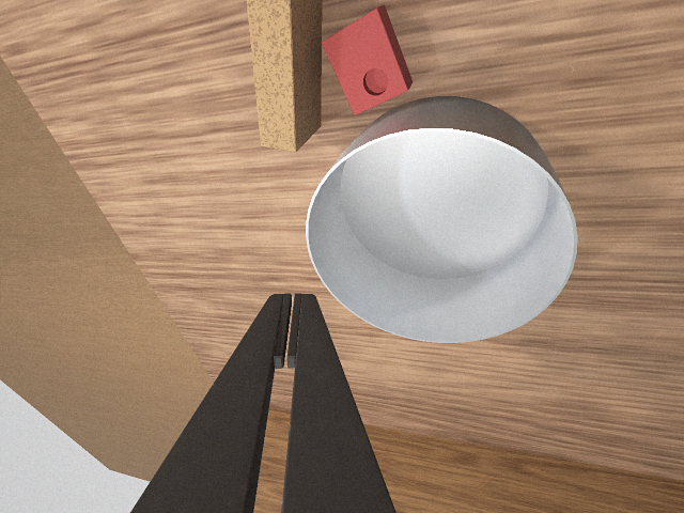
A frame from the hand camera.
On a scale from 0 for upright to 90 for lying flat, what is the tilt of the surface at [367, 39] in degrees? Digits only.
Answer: 90
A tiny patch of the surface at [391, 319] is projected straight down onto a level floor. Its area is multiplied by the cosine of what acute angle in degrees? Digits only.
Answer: 89
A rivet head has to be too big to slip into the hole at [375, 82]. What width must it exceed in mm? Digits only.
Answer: 21
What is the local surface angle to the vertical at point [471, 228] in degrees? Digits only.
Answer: 90
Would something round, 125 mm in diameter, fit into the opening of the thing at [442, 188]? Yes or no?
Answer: Yes
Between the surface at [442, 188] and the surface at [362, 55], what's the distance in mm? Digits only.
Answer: 149
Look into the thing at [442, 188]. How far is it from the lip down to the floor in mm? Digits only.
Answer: 94
